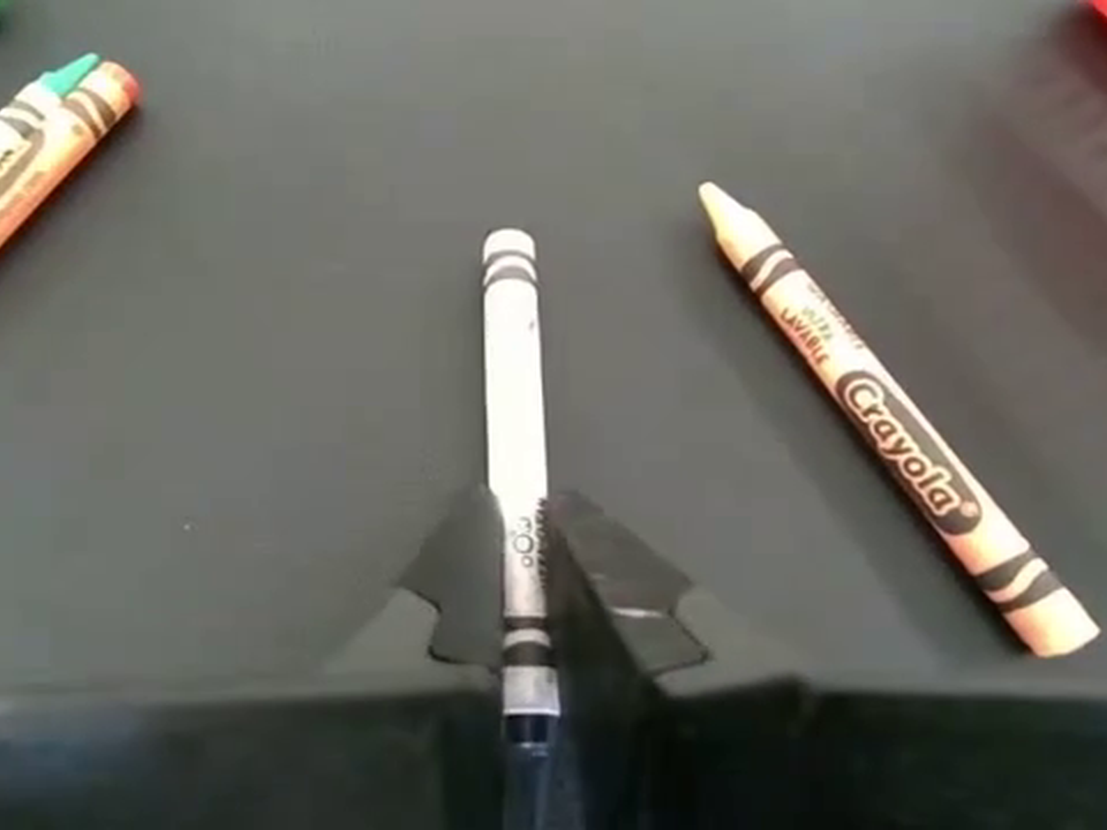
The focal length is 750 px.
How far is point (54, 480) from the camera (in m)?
0.108
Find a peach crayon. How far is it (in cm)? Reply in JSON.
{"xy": [895, 450], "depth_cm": 11.1}
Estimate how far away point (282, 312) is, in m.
0.122
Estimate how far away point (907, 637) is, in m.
0.104
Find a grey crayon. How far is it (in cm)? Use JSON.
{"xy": [515, 393], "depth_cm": 11.3}
